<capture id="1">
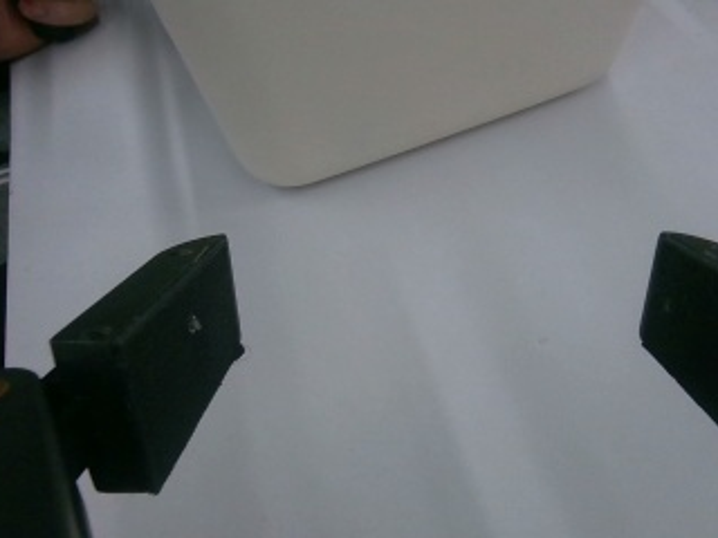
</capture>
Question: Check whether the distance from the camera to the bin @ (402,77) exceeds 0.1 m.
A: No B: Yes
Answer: B: Yes

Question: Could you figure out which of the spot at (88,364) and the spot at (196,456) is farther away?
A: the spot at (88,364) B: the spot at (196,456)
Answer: B: the spot at (196,456)

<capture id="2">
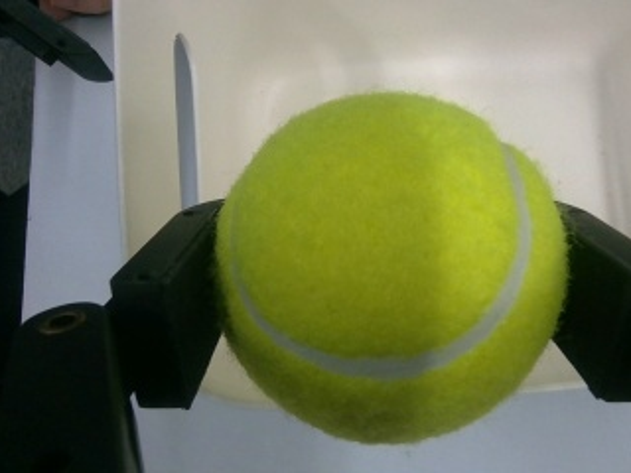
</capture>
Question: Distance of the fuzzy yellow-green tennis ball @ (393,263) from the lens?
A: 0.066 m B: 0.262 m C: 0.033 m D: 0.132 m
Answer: A: 0.066 m

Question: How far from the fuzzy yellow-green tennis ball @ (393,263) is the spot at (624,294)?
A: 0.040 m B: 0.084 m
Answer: A: 0.040 m

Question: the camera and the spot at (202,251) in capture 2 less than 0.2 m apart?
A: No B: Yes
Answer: B: Yes

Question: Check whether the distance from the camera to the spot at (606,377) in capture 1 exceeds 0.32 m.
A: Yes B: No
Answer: B: No

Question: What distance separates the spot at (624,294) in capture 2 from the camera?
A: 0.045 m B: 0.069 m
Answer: B: 0.069 m

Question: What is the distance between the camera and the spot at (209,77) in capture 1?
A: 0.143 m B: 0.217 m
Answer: B: 0.217 m

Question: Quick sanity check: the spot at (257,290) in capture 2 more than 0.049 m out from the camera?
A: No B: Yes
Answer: B: Yes

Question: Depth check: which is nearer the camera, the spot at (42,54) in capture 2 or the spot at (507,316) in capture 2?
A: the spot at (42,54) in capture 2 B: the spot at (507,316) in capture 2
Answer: B: the spot at (507,316) in capture 2

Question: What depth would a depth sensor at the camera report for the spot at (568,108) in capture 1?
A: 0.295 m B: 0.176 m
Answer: A: 0.295 m

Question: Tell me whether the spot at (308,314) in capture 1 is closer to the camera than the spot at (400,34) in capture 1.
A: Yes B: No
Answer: B: No

